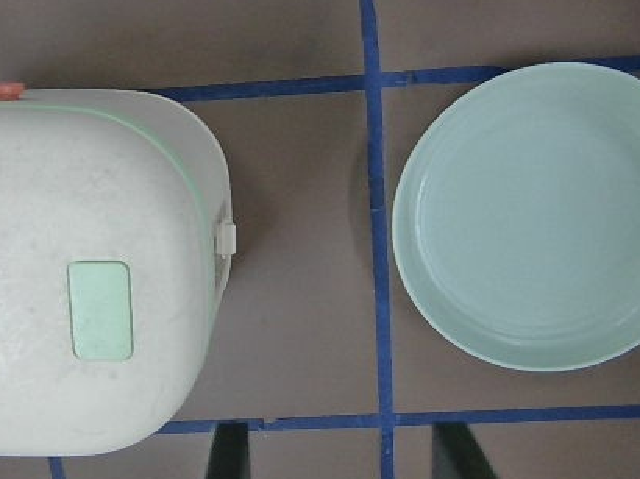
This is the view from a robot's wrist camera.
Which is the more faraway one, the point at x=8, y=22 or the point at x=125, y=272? The point at x=8, y=22
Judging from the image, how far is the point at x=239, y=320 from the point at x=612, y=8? 0.315 m
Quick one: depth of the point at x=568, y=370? 0.489 m
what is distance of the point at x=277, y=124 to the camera 0.466 m
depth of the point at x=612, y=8 0.443 m
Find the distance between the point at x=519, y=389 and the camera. 0.517 m
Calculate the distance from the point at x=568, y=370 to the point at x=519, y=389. 0.042 m
